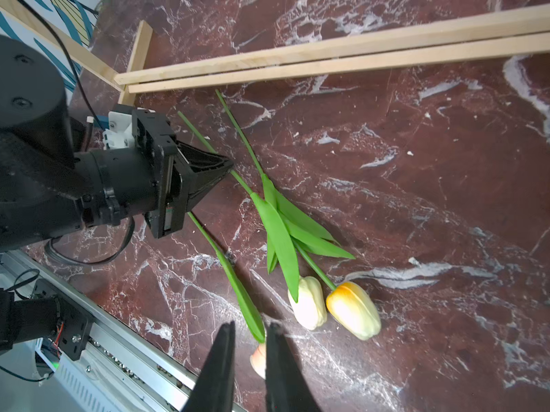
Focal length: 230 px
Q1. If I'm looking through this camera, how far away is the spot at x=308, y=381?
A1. 248 mm

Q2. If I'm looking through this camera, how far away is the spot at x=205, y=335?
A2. 296 mm

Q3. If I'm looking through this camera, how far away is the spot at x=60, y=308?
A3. 378 mm

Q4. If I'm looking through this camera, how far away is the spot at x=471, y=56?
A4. 242 mm

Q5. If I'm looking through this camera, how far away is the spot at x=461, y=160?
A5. 242 mm

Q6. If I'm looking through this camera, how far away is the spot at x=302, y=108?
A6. 308 mm

